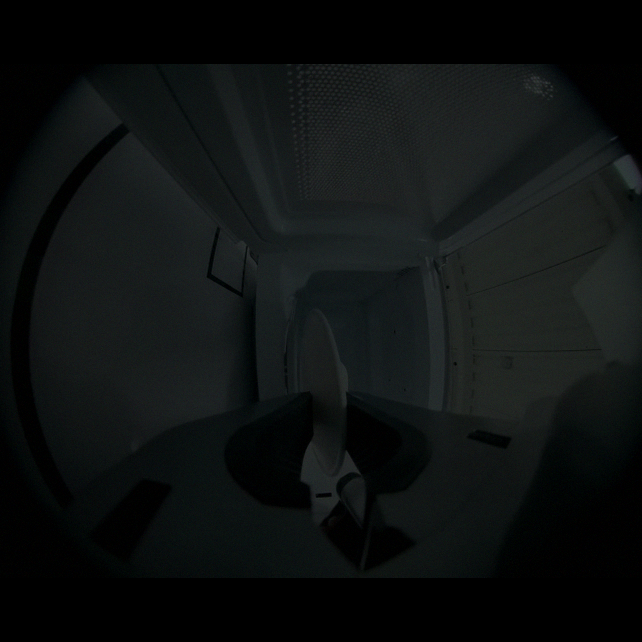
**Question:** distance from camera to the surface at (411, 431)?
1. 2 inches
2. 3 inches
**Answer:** 1

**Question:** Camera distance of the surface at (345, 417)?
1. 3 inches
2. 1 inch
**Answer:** 1

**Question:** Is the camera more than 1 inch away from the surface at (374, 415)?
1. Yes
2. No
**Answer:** 1

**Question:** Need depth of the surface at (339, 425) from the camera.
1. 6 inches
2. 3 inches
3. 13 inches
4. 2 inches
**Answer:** 2

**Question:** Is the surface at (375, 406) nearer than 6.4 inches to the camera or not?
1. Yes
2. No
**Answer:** 1

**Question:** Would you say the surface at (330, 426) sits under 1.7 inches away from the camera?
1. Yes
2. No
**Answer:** 2

